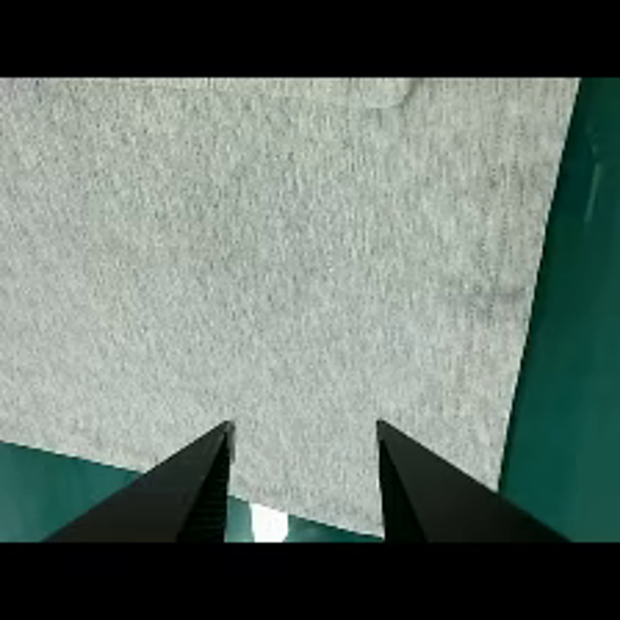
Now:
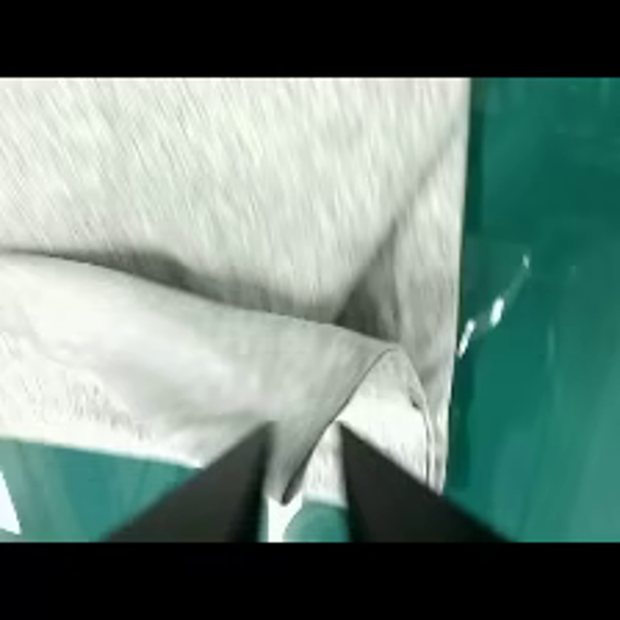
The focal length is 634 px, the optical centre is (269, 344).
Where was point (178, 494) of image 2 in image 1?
on the gripper
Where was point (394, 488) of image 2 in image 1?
on the gripper
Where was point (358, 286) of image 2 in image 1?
moved
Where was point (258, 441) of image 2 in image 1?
on the gripper
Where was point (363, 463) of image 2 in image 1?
on the gripper
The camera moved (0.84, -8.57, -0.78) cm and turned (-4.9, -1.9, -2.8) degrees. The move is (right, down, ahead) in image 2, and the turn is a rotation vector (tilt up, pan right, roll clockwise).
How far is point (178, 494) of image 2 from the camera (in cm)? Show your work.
Match in image 1: it moves with the camera, so can't triangulate
Estimated depth ≈ 12.2 cm
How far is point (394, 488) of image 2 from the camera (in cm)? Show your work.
Match in image 1: it moves with the camera, so can't triangulate
Estimated depth ≈ 12.2 cm
